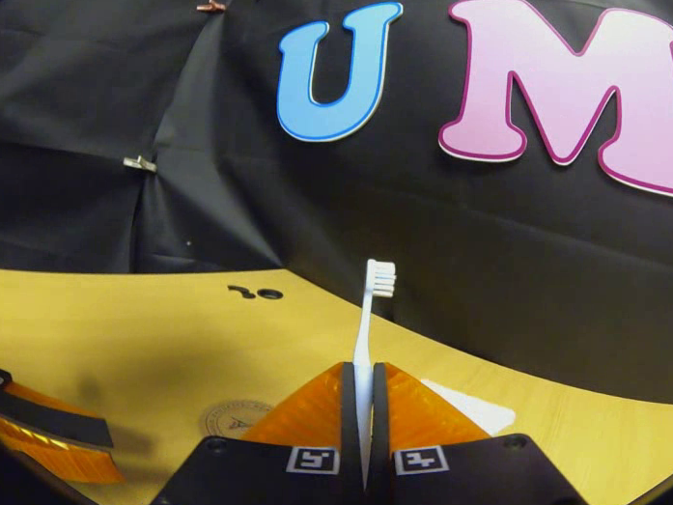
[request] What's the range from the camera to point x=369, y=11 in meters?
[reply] 0.391
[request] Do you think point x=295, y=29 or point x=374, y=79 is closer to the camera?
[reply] point x=374, y=79
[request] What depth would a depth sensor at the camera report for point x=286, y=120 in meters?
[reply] 0.577
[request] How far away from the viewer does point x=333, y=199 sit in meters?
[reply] 0.560
